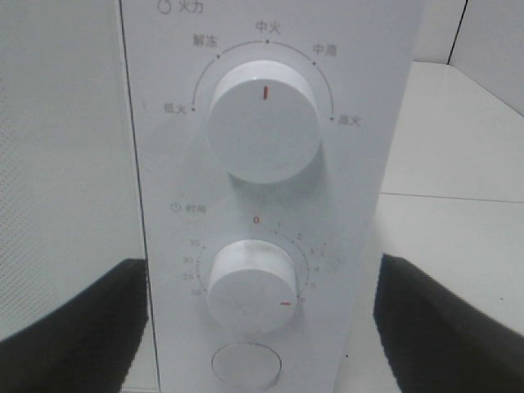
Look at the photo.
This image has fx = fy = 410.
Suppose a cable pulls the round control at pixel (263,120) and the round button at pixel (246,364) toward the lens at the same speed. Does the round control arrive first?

yes

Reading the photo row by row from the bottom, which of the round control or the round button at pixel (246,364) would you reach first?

the round button

